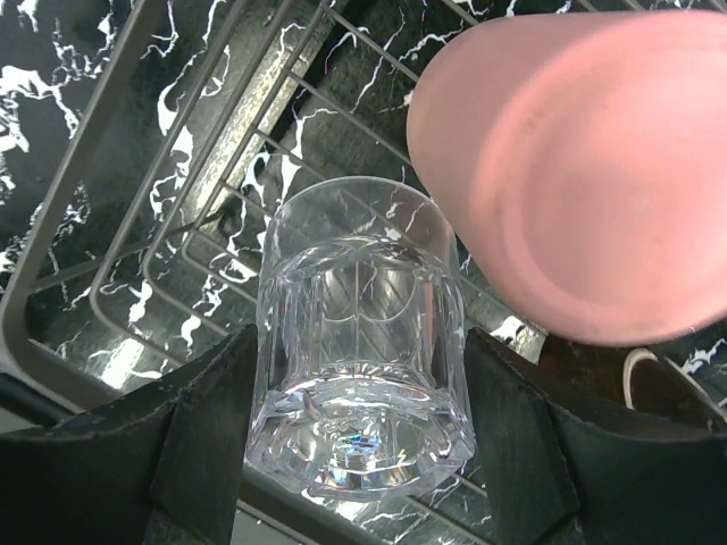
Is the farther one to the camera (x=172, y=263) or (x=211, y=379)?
(x=172, y=263)

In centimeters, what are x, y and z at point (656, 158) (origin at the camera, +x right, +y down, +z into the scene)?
(4.9, -2.0, 7.4)

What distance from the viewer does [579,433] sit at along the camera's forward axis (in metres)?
0.07

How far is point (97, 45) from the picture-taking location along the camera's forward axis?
217mm

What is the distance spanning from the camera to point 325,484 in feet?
0.42

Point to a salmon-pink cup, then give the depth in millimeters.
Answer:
(579,170), 76 millimeters

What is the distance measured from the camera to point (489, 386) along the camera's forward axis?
0.371ft

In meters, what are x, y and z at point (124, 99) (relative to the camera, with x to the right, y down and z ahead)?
(-0.125, -0.091, 0.226)

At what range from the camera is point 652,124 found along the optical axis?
0.07 metres

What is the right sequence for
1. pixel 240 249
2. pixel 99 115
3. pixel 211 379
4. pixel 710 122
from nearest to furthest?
pixel 710 122 → pixel 211 379 → pixel 99 115 → pixel 240 249

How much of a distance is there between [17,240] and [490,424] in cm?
28.7

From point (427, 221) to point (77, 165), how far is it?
0.11m

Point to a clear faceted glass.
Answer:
[358,341]

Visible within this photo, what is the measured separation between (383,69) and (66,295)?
0.23 m

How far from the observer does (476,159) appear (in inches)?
3.22

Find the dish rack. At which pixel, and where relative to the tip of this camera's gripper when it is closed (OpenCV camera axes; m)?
(169, 170), offset (-0.105, -0.077, 0.089)

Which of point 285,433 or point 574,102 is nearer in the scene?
point 574,102

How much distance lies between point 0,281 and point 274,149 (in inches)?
7.70

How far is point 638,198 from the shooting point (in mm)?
77

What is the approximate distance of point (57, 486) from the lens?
0.05 m
